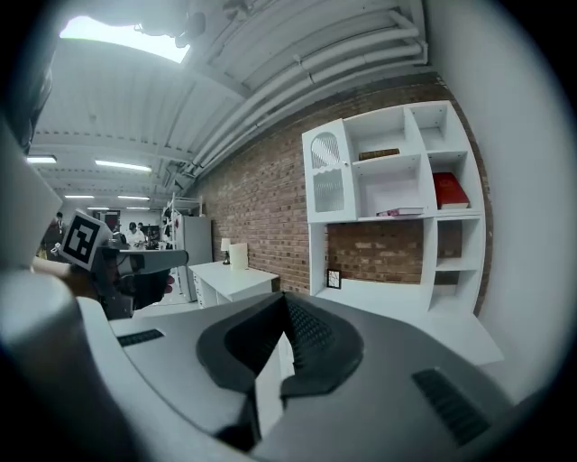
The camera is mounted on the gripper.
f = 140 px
* **dist point (246, 253) to point (225, 273) (m):** 0.39
* **range to point (225, 273) (m):** 1.47
* **point (246, 253) depth from viewpoint (m):** 1.74
* **sensor-to-point (374, 250) distance (m):** 0.89
